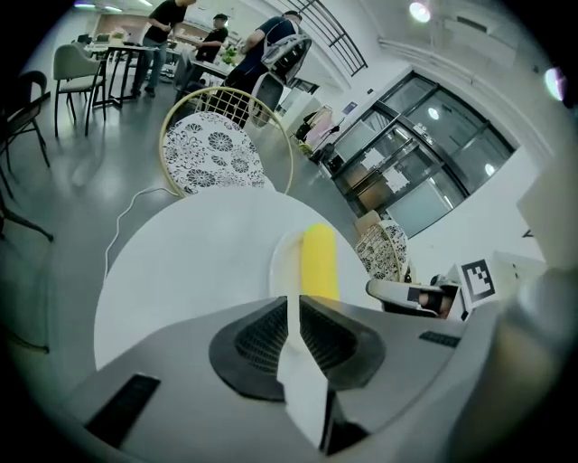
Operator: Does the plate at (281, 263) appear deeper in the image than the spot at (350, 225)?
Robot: Nope.
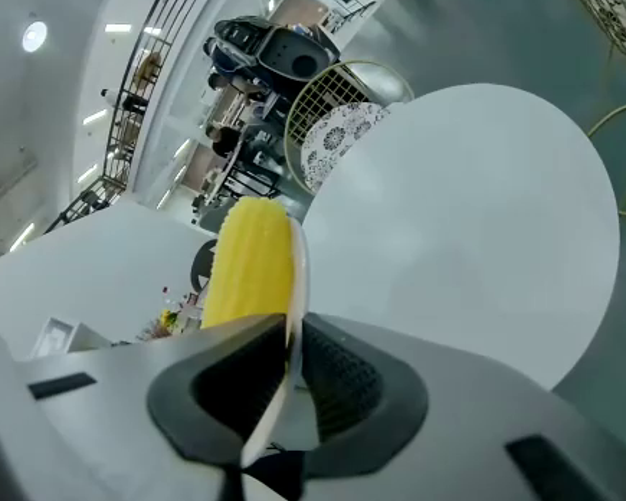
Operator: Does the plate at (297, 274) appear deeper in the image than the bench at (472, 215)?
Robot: Nope.
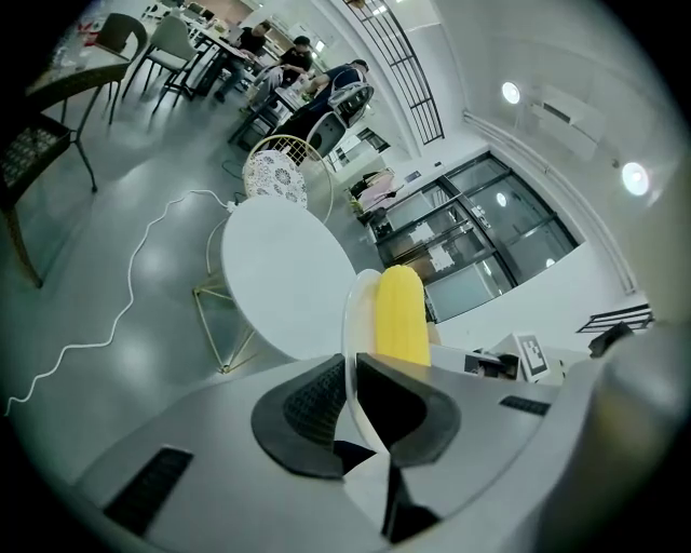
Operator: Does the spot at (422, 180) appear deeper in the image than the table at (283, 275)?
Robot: Yep.
